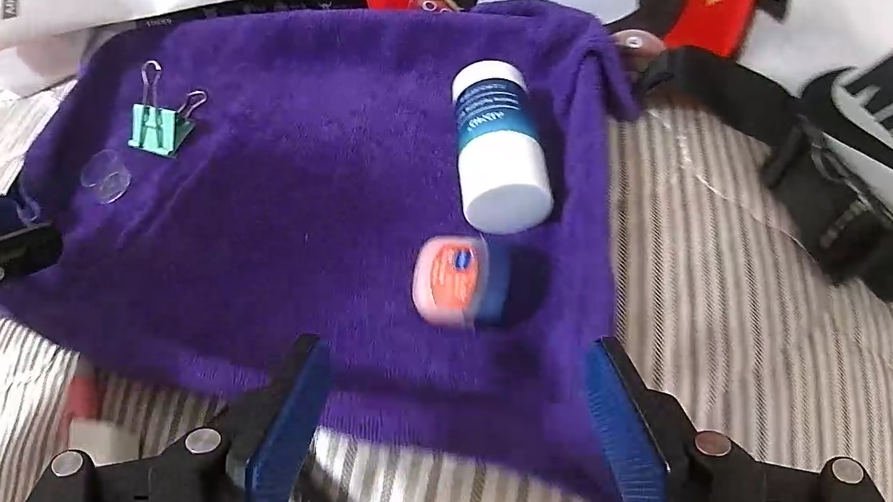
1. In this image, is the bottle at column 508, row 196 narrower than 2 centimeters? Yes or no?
no
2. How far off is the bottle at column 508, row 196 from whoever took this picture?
It's roughly 18.9 centimeters from the lens.
